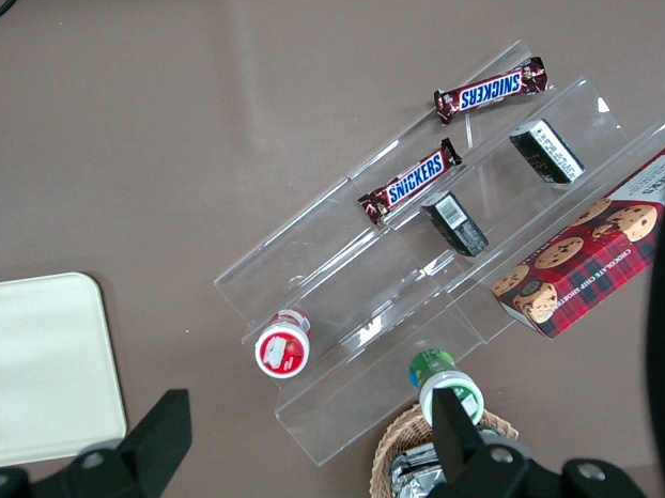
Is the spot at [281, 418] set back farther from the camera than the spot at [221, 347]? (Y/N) N
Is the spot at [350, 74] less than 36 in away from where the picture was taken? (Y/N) Y
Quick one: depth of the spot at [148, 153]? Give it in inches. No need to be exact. The distance from the camera to the spot at [148, 153] is 23 in.
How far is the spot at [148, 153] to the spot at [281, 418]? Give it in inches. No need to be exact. The Euclidean distance from the spot at [148, 153] to the spot at [281, 418] measures 15 in.
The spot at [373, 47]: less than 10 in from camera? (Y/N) N
